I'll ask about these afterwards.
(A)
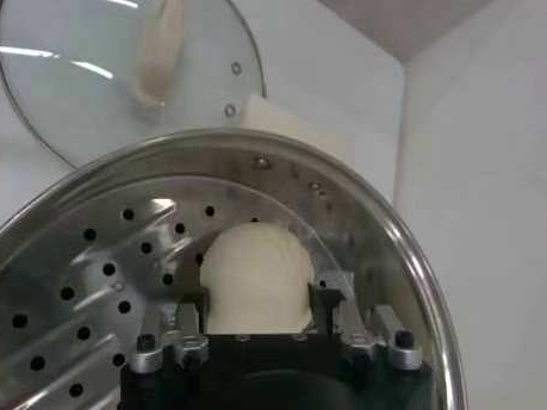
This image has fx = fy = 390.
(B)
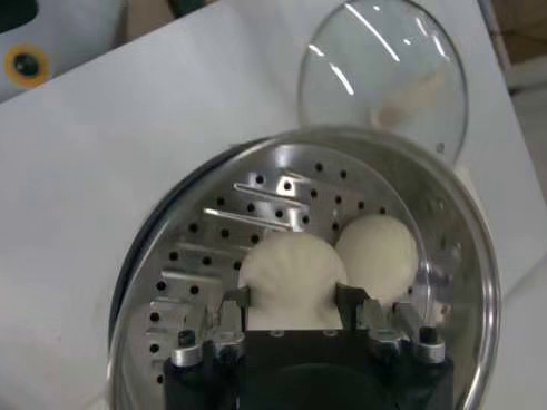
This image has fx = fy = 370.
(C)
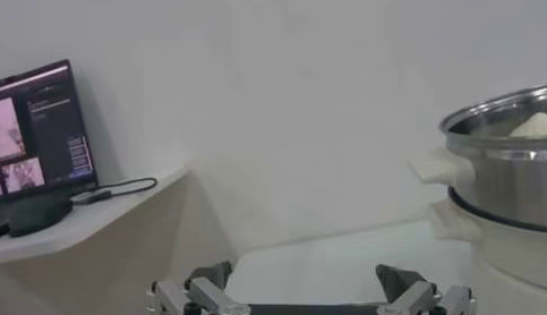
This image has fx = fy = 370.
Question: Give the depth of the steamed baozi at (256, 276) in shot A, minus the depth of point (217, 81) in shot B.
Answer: -20 centimeters

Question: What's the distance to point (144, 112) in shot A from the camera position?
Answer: 41 centimeters

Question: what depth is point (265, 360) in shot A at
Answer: 15 centimeters

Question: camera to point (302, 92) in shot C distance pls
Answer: 69 centimeters

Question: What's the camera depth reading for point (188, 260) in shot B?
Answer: 27 centimeters

